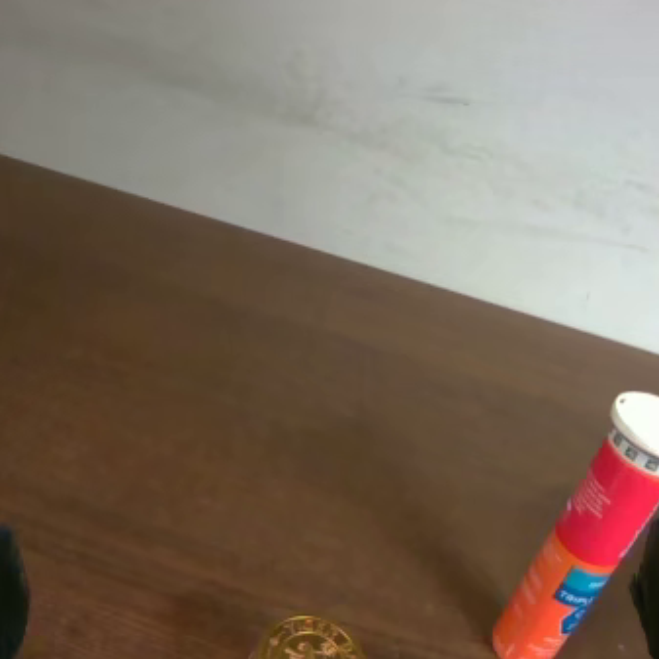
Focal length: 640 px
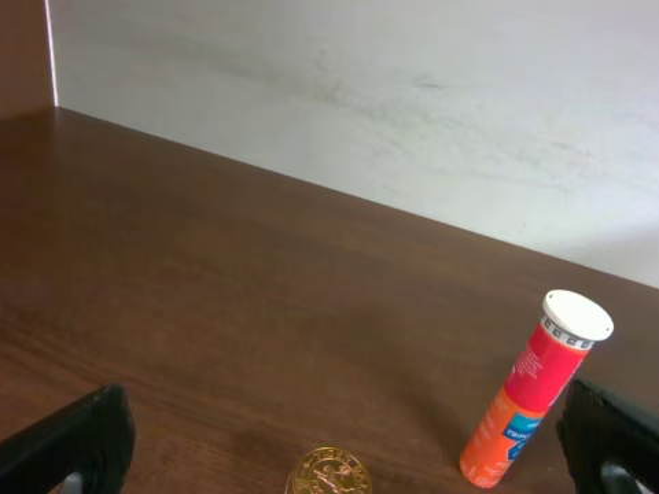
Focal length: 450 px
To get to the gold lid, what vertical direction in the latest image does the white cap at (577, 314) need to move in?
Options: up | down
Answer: down
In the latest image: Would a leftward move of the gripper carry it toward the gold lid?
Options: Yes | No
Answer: Yes
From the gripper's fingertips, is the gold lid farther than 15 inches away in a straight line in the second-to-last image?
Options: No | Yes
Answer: No
